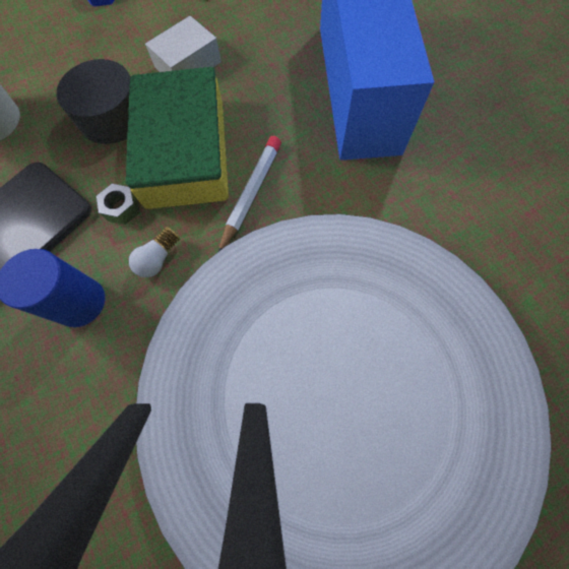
Operator: Does the robot need to move its hand up or down, as its camera sees things, to point at the block at (374, 74)?
Robot: Up
Operator: fingertips—the cap distance?
Robot: 27.3 centimetres
Operator: How far apart are the fingertips and the sponge at (176, 138)?
Robot: 21.2 centimetres
